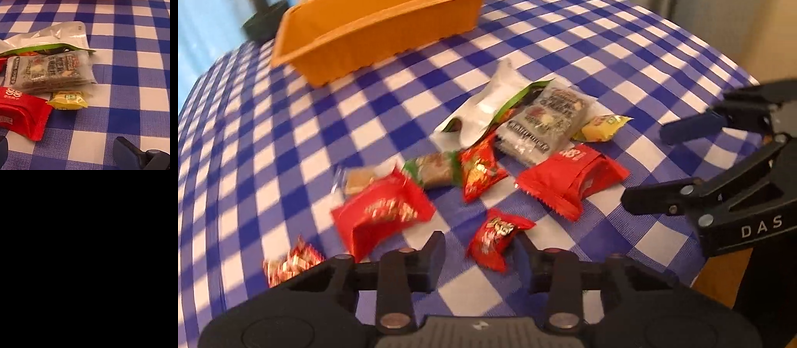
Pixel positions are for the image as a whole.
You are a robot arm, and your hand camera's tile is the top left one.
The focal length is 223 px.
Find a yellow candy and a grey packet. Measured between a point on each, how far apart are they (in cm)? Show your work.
Yellow candy: pixel (68, 101), depth: about 18.0 cm
Grey packet: pixel (48, 71), depth: about 20.3 cm
Offset across the image: about 3.1 cm
Depth offset = 20.3 - 18.0 = 2.3 cm
Distance = sqrt(offset across the image^2 + depth offset^2) = sqrt(3.1^2 + 2.3^2) = 3.9 cm
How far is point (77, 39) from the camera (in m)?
0.24
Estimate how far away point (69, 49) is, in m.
0.23
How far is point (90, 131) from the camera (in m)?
0.18
